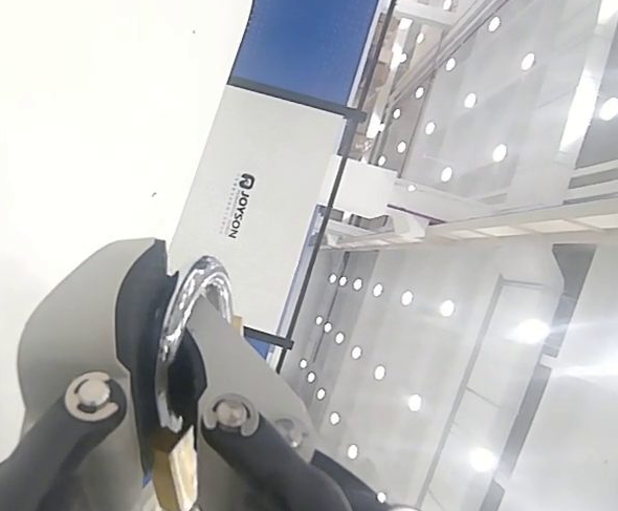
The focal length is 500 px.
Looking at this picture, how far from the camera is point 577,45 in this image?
15.626ft

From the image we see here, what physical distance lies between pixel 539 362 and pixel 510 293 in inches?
34.06

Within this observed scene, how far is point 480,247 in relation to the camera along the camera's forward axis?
6.013 metres

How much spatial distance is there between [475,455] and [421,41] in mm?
4736

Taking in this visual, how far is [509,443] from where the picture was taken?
4.739m

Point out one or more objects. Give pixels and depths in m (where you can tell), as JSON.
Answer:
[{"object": "silver shackle", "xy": [200, 281]}, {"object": "padlock", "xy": [176, 474], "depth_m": 0.107}]

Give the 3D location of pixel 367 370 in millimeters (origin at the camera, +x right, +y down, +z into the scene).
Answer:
(765, 1542, 6994)

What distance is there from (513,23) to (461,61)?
2.658ft

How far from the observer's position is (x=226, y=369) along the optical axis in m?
0.103

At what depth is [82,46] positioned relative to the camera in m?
0.186

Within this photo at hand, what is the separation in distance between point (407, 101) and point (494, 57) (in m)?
1.265

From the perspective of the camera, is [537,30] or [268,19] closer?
[268,19]

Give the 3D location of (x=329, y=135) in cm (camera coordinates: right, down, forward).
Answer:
(10.8, -69.0, 308.2)

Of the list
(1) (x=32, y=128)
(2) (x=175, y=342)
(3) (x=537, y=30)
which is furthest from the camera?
(3) (x=537, y=30)

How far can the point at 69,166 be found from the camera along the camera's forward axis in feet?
0.682

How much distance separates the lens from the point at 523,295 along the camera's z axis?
5.270 metres

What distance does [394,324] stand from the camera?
22.058ft
